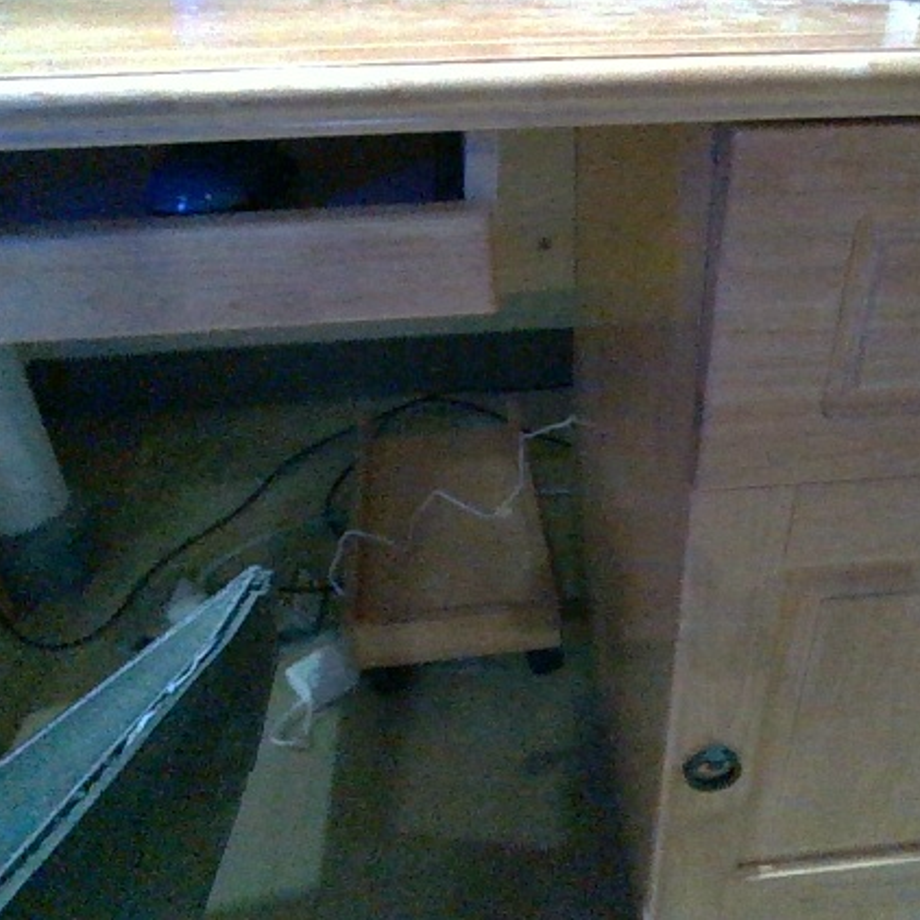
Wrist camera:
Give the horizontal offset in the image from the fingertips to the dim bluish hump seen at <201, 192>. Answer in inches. 6.3 in left.
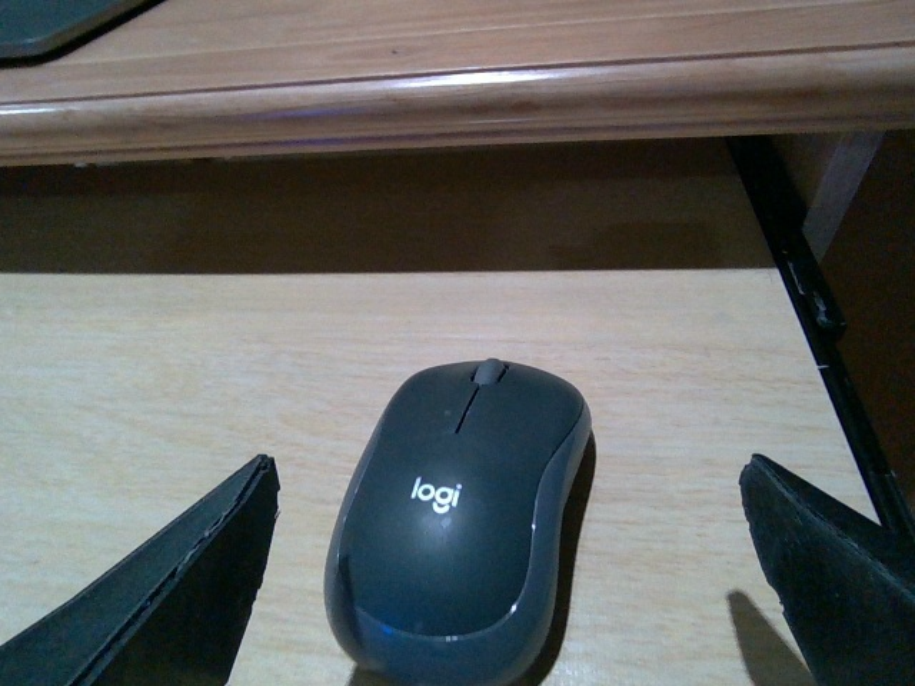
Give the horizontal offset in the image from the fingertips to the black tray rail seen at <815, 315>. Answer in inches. 4.5 in right.
